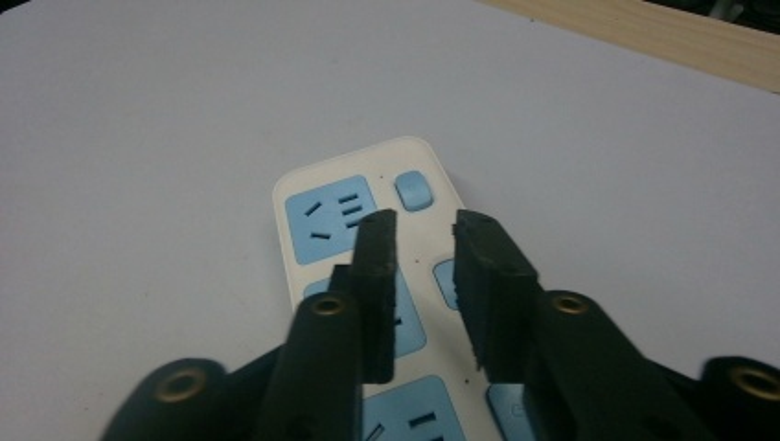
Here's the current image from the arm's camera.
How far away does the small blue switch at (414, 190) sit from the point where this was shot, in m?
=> 0.154
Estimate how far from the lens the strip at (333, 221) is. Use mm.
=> 152
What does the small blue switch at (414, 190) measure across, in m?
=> 0.012
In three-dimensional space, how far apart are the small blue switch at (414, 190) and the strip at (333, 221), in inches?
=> 1.3
